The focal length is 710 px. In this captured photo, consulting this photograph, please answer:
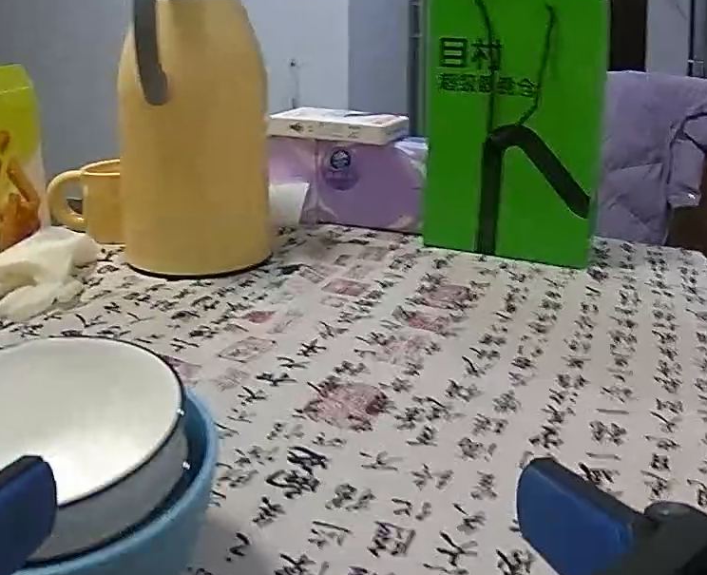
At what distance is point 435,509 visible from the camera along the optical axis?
0.33m

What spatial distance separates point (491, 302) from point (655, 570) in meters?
0.52

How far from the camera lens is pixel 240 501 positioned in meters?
0.33

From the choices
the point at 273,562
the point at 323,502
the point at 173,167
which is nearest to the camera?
the point at 273,562

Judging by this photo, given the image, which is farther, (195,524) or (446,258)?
(446,258)

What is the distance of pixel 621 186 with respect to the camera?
1.26 m

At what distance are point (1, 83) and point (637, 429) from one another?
2.017 feet

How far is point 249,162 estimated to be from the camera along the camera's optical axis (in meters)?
0.63

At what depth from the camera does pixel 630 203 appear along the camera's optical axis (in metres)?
1.26

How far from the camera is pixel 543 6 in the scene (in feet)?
2.05

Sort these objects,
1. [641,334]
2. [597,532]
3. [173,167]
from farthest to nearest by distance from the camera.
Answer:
[173,167] > [641,334] > [597,532]

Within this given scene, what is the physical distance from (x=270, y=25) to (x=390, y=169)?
2.50 metres

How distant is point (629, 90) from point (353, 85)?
192.9cm

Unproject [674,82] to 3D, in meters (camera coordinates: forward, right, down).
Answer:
(1.240, 0.632, -0.397)

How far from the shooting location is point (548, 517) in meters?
0.12

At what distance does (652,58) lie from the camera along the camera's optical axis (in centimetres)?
442.7

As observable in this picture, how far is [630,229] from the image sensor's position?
125.8 centimetres

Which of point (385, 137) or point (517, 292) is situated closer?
point (517, 292)

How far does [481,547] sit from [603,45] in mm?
504

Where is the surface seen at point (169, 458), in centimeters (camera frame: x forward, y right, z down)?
(23.0, -6.2, 5.8)

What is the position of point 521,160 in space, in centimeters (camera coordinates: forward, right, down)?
(67.9, 16.7, -12.5)

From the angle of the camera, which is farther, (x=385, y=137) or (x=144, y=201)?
(x=385, y=137)

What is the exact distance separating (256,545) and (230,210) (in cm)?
37.9
